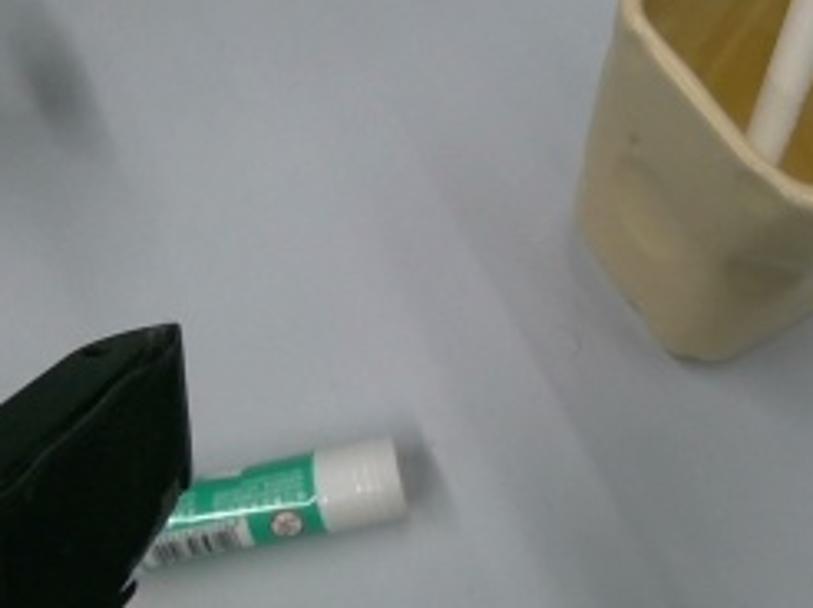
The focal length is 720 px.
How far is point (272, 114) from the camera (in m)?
0.30
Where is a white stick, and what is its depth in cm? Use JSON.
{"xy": [811, 11], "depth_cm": 18.5}
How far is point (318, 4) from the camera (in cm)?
32.6
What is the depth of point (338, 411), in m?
0.25
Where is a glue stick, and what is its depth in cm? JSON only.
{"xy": [325, 490], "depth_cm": 21.2}
